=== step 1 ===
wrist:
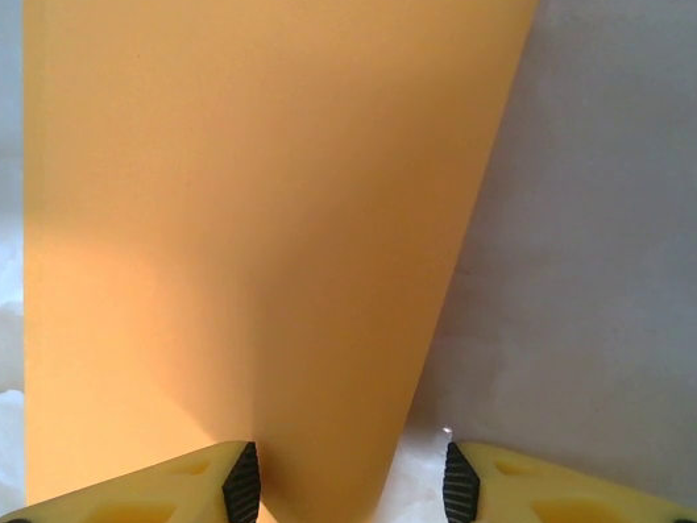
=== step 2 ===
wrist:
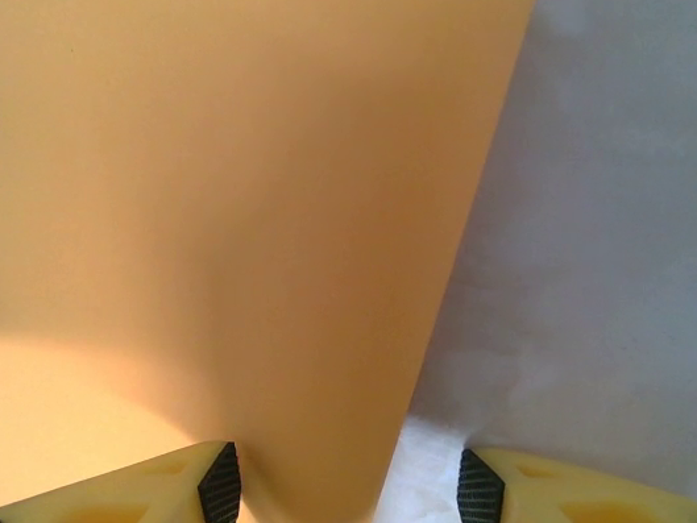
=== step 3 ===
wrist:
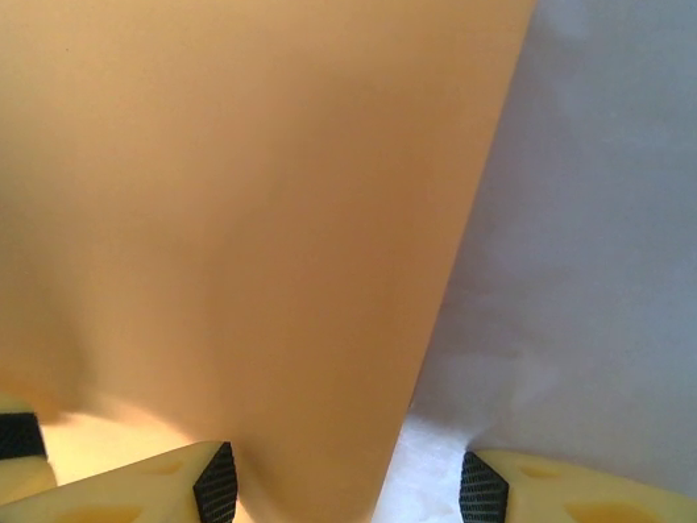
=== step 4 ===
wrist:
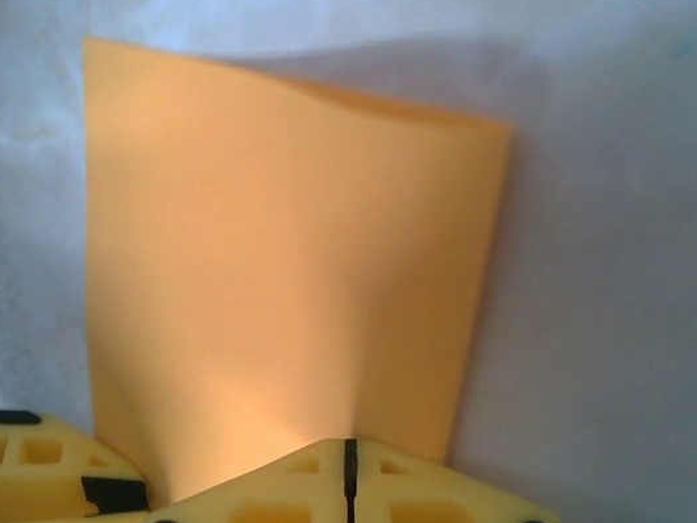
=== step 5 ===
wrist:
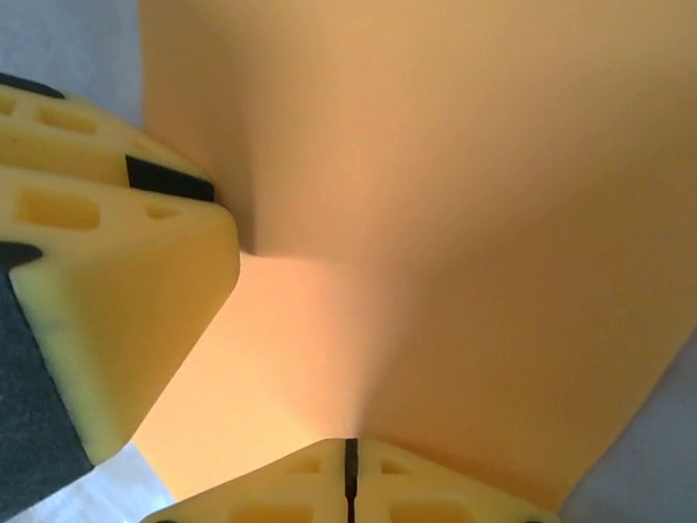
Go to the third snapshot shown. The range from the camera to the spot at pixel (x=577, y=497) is 7cm.
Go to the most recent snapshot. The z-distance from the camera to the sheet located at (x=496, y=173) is 7cm.
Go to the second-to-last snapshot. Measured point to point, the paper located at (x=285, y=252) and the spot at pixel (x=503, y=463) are 5cm apart.
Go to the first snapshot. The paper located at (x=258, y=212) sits 9cm from the camera.
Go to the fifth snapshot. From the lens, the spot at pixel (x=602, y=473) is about 7cm away.
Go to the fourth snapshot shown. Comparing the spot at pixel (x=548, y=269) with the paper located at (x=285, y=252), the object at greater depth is the paper located at (x=285, y=252).
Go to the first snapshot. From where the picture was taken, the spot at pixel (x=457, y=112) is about 8cm away.
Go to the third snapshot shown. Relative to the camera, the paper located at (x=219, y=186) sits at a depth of 8cm.
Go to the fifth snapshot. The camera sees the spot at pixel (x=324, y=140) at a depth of 8cm.
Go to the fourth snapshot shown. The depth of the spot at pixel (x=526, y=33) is 6cm.
